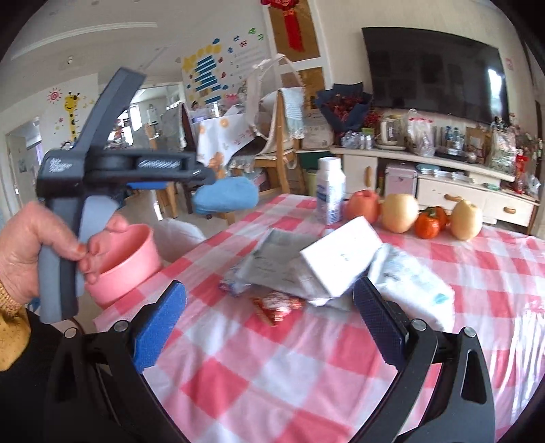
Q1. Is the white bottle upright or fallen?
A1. Upright

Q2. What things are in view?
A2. Table, fruit, packets, bottle, TV, chair, pink tub

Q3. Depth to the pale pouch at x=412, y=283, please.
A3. 18.3 centimetres, roughly.

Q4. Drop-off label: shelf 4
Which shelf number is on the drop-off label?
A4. Shelf 4

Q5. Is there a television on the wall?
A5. Yes, a black one

